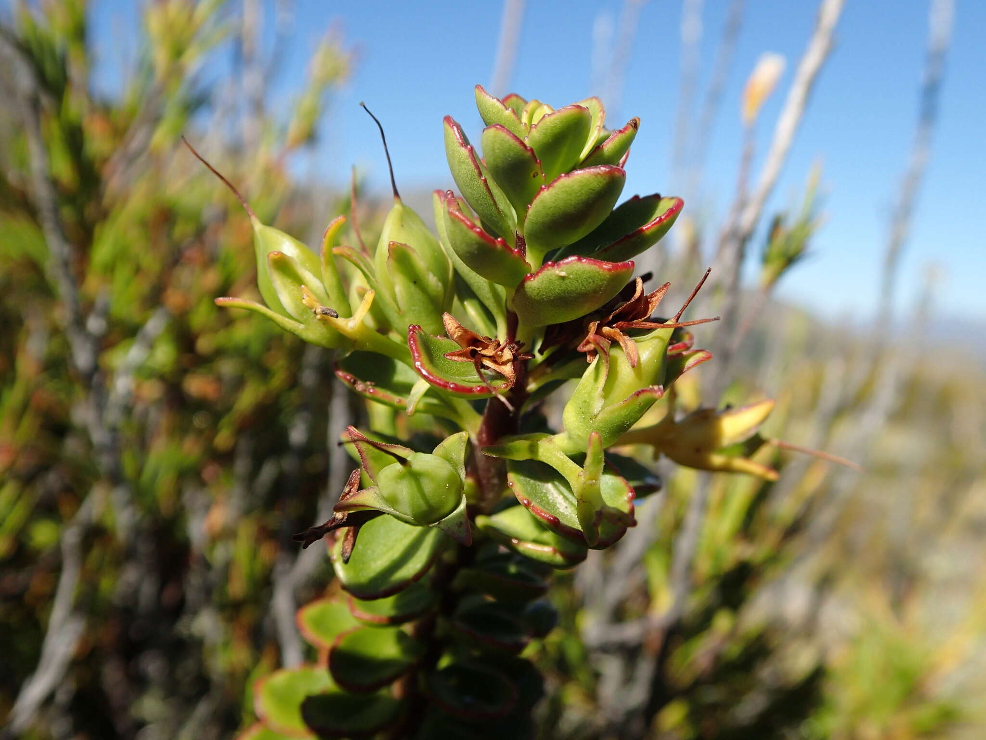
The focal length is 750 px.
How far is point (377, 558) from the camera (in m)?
0.063
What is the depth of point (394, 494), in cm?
5.3
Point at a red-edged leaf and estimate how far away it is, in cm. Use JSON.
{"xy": [568, 289], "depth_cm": 5.5}
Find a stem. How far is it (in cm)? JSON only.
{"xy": [499, 427], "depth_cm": 6.6}
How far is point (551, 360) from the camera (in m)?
0.066
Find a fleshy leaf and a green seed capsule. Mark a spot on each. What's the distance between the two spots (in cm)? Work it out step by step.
Fleshy leaf: pixel (466, 273), depth ≈ 6.7 cm
Green seed capsule: pixel (421, 487), depth ≈ 5.3 cm
Offset across the image ≈ 1.7 cm
Depth offset = 6.7 - 5.3 = 1.4 cm
Distance = √(offset across the image² + depth offset²) = √(1.7² + 1.4²) = 2.2 cm
